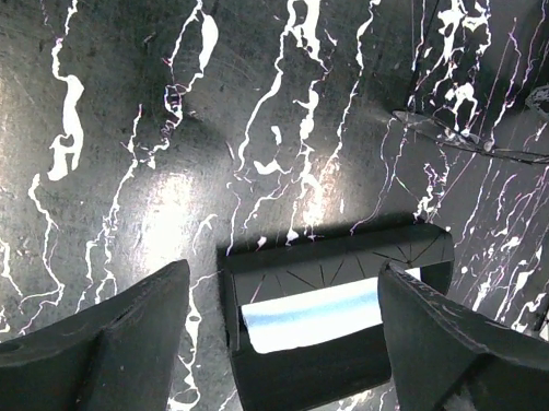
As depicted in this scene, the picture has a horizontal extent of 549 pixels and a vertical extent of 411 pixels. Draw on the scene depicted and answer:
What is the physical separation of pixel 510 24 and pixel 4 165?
12.70 inches

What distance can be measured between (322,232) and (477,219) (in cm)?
14.2

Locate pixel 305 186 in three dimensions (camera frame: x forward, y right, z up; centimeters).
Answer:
(27.2, 2.0, 1.2)

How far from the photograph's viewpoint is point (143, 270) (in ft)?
0.822

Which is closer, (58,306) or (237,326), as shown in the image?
(58,306)

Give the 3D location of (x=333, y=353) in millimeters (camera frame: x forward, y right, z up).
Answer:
(307, 43, -108)

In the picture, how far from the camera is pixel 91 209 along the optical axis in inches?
9.02

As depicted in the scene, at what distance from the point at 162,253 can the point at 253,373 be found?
10.6cm

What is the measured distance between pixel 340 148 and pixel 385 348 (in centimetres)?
16.0

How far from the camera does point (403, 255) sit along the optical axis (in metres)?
0.282

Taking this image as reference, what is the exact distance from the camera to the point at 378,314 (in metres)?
0.319

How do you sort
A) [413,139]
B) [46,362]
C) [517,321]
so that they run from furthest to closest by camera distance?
[517,321], [413,139], [46,362]

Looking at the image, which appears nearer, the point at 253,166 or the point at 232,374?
the point at 253,166

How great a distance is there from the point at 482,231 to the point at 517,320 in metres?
0.129

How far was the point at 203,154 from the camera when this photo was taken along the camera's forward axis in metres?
0.242

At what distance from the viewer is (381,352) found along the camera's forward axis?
0.318 meters

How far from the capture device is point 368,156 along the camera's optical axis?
0.282m

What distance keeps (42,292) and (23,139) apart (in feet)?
0.273

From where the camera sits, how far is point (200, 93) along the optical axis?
23.1 cm

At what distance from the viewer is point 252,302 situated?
0.814 ft

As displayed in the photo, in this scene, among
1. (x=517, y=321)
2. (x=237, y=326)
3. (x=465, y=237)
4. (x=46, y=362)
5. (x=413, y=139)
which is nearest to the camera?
(x=46, y=362)

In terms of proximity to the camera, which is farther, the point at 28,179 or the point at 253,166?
the point at 253,166

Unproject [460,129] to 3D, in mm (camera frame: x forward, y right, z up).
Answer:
(304, 135, 55)
